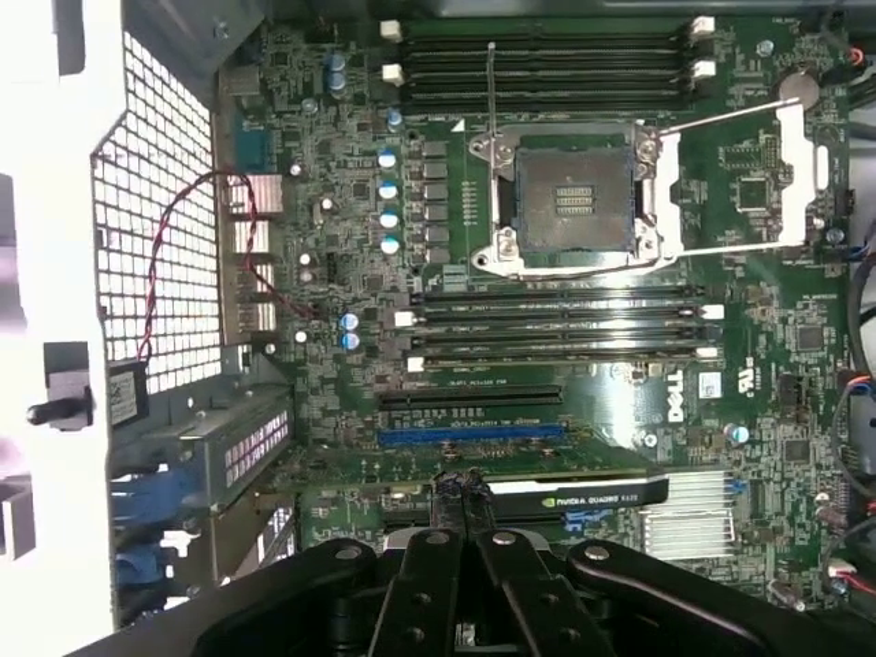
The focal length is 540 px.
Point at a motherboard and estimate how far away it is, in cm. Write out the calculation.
Position in the image: (555, 238)
Opposite edges: (241, 310), (843, 310)
Size in pixels = 843 - 241 = 602 px
Actual size: about 29.9 cm
Depth = focal length * actual size / size in pixels = 540 * 29.9 / 602 = 26.8 cm
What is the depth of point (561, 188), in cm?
26.4
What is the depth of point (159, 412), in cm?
17.1
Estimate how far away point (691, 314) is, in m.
0.262
